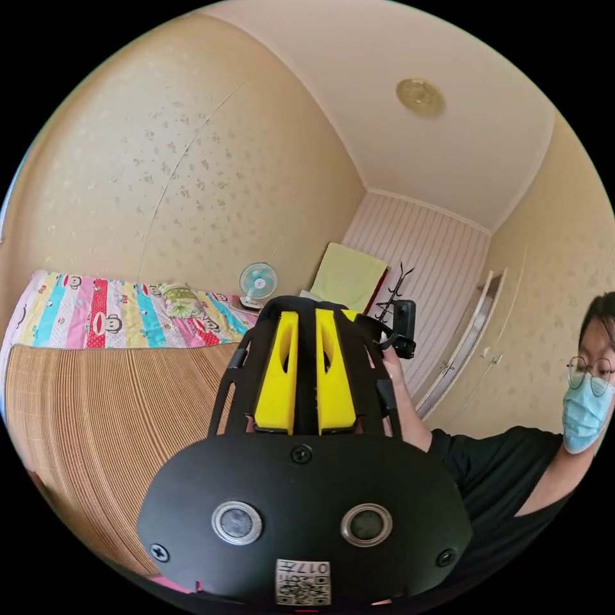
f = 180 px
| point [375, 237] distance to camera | 281 centimeters. |
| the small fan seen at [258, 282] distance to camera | 188 centimeters. |
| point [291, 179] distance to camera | 184 centimeters. |
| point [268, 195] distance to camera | 177 centimeters. |
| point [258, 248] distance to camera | 204 centimeters. |
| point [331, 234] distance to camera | 284 centimeters. |
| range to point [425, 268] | 243 centimeters. |
